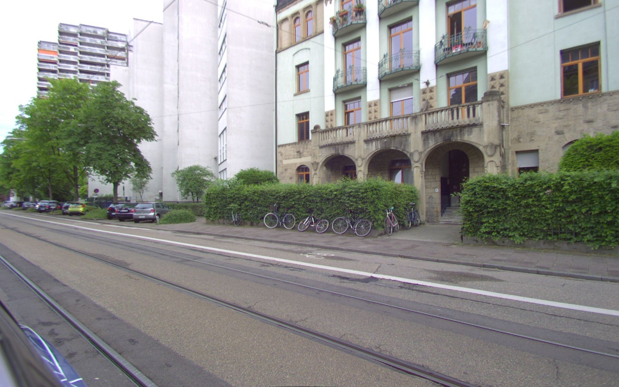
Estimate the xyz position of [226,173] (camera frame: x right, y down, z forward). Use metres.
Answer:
(-7.00, -1.62, 28.63)

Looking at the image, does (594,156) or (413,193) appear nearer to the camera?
(594,156)

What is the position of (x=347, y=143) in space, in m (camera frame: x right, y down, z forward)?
(2.32, -2.58, 17.48)

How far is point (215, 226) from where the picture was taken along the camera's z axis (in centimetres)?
1784

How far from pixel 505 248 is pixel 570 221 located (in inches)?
64.7

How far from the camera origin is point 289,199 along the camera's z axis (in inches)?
583

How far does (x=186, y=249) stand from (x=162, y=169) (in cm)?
3138

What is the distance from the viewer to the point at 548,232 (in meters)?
8.79

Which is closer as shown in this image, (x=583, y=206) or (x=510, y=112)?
(x=583, y=206)

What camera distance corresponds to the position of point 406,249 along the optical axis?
30.3ft

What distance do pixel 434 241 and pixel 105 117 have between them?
28397 millimetres

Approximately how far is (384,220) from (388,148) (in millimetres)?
5091

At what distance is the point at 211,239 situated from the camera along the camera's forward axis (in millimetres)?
12862

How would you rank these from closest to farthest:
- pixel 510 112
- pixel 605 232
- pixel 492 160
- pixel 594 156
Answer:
pixel 605 232
pixel 594 156
pixel 492 160
pixel 510 112

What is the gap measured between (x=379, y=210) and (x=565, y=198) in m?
5.43

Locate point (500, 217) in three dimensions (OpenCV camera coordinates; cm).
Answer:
(571, 70, 938)

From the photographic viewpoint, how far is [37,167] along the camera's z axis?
147 ft

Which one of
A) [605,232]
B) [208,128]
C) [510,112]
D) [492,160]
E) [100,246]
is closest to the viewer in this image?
[605,232]

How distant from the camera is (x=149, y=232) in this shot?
54.4 ft

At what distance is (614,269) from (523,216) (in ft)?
8.86

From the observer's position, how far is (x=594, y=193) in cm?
796

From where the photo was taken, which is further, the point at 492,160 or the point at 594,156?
the point at 492,160

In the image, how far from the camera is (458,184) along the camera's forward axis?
55.2 ft
